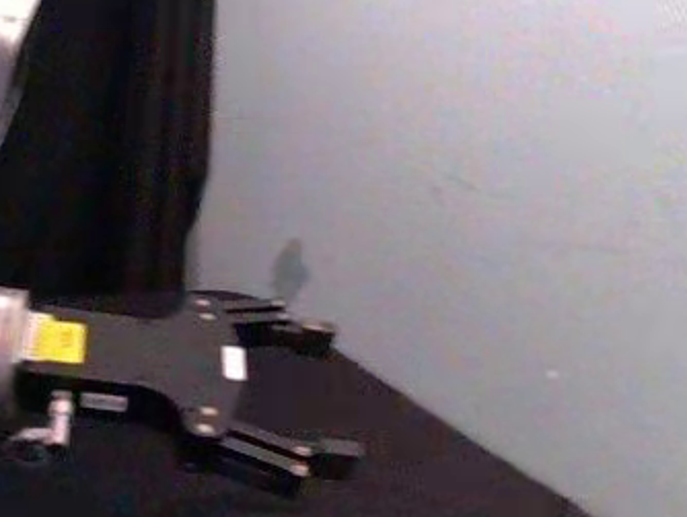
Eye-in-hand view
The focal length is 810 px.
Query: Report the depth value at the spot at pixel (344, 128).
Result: 76.2 cm.
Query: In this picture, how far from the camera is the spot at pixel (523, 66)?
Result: 59.5 cm.
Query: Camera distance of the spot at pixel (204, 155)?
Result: 97.3 cm.
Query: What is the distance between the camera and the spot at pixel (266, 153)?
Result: 87.3 cm.
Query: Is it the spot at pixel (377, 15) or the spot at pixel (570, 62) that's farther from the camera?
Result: The spot at pixel (377, 15).
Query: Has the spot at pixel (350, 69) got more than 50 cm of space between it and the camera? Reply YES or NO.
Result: YES.
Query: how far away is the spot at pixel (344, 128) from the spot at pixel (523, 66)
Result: 20.8 cm.
